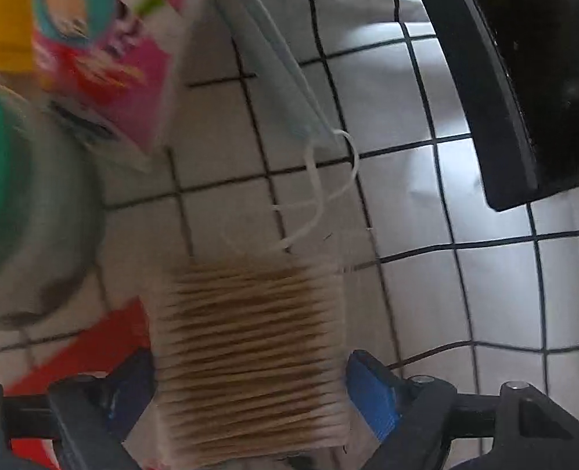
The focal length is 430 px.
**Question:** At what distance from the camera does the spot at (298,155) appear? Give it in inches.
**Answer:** approximately 7.3 in

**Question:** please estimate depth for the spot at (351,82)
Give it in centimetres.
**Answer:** approximately 18.3 cm

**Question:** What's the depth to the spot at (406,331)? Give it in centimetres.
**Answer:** approximately 18.4 cm

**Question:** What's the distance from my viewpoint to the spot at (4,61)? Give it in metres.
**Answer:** approximately 0.122 m

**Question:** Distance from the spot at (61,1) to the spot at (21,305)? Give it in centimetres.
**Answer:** approximately 8.9 cm

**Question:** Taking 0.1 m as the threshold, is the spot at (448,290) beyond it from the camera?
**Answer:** yes

